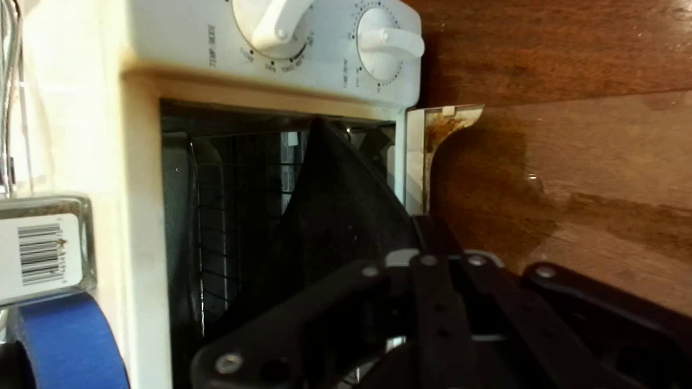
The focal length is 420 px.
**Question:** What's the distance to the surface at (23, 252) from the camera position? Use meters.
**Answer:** 0.160 meters.

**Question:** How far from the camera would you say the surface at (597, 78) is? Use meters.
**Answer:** 0.221 meters.

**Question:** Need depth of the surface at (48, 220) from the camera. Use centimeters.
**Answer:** 16.6 centimeters.

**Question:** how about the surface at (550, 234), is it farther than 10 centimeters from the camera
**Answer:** Yes.

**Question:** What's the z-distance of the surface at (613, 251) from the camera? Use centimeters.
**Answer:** 22.1 centimeters.

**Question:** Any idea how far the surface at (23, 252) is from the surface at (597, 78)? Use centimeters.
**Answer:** 27.6 centimeters.

